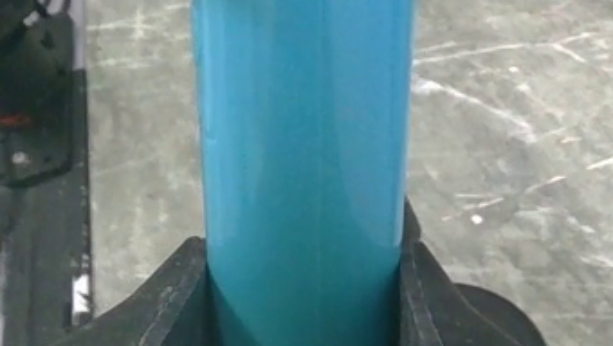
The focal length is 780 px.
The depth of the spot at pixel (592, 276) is 43.7 cm.
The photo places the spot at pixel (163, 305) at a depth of 10.8 cm.
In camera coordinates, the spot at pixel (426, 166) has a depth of 51.8 cm.
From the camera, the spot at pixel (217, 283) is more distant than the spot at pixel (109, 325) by 2.6 cm.
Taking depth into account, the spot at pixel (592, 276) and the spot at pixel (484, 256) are 6.3 cm apart.
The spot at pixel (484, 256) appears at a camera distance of 46.5 cm.
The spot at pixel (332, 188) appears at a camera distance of 11.4 cm.
